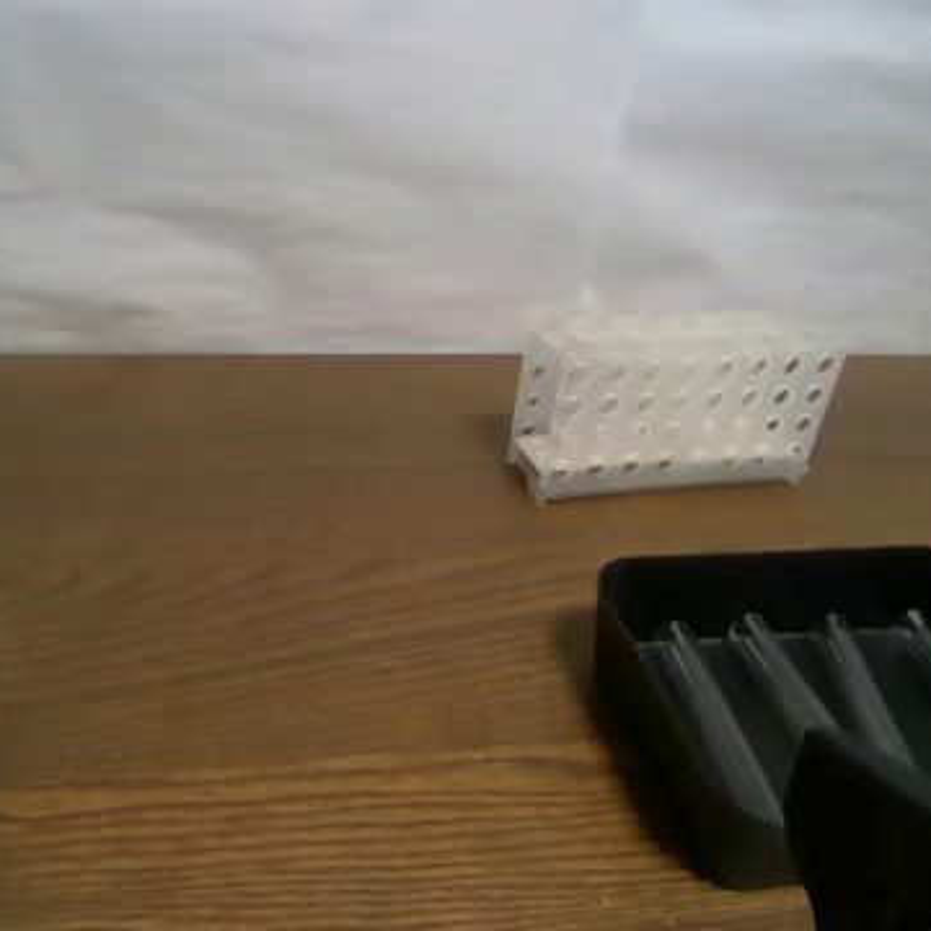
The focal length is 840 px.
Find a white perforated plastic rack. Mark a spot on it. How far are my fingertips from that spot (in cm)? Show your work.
Where the fingertips would meet: pixel (376, 777), depth ≈ 9.7 cm
White perforated plastic rack: pixel (676, 402), depth ≈ 47.4 cm
Ahead = object depth - fingertip depth = 47.4 - 9.7 = 37.7 cm
Right of the fingertips ≈ 17.0 cm
Down from the fingertips ≈ -7.3 cm
Total distance = sqrt(ahead^2 + right^2 + down^2) = sqrt(37.7^2 + 17.0^2 + (-7.3)^2) = 42.0 cm
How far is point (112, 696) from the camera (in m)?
0.333
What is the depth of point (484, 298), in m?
0.639
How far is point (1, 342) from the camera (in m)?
0.606
